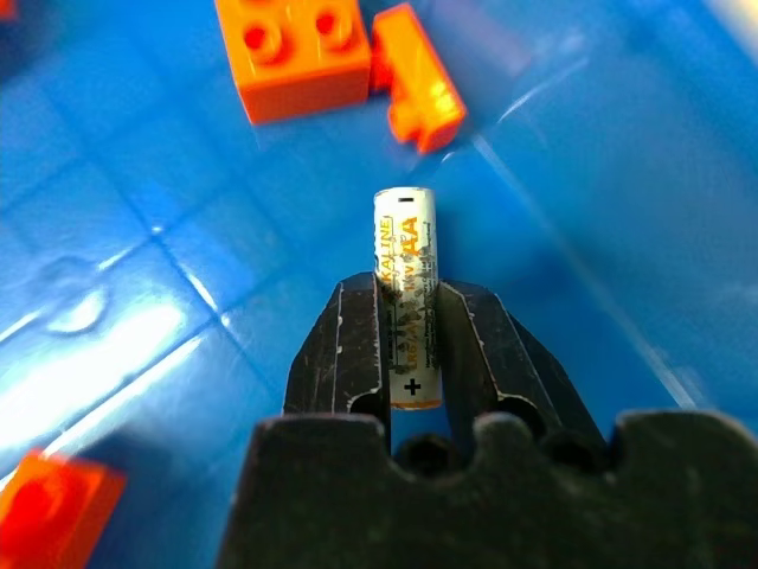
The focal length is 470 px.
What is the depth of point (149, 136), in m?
0.12
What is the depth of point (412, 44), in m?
0.11
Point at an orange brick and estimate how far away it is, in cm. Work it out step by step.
Position in the image: (299, 53)
Edges: (230, 63), (364, 36)
Apparent size = sqrt((364 - 230)^2 + (63 - 36)^2) = 137 px
True size ≈ 3.2 cm
Distance = focal length * true size / apparent size = 470 * 3.2 / 137 = 11.0 cm
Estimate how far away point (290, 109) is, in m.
0.12
